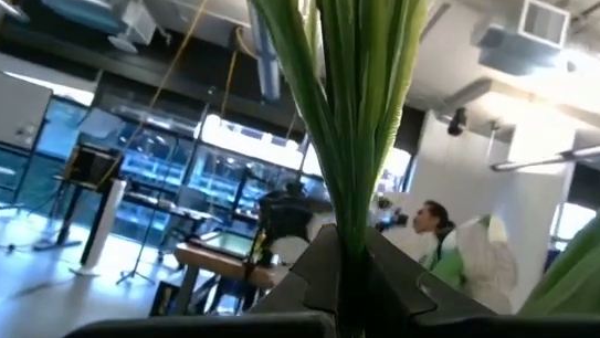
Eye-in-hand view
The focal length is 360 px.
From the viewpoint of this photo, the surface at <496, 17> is 8.5 feet away.
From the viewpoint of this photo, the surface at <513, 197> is 14.6 feet away.
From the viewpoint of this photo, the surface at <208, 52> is 14.8 feet away.
